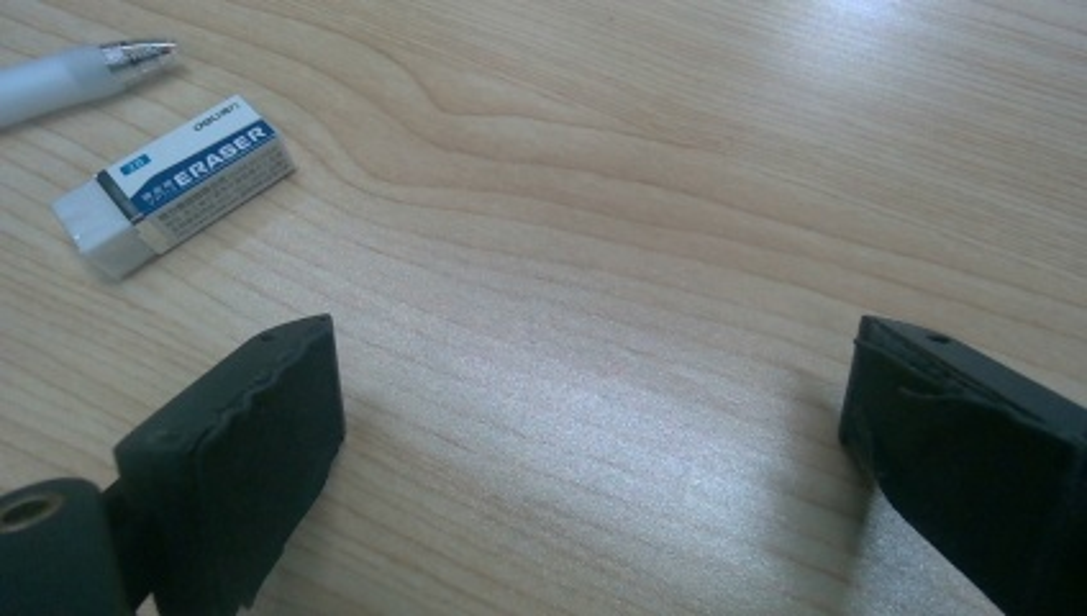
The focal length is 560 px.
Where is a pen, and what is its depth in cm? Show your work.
Location: (78, 78)
Edge pixels: (77, 46), (92, 100)
Span in pixels = sqrt((92 - 77)^2 + (100 - 46)^2) = 56 px
Physical span: about 1.3 cm
Depth = focal length * physical span / span in pixels = 560 * 1.3 / 56 = 13.0 cm
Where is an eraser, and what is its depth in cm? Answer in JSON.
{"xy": [173, 180], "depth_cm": 11.3}
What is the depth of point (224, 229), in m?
0.120
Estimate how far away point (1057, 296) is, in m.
0.112
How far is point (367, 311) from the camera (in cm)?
11.1
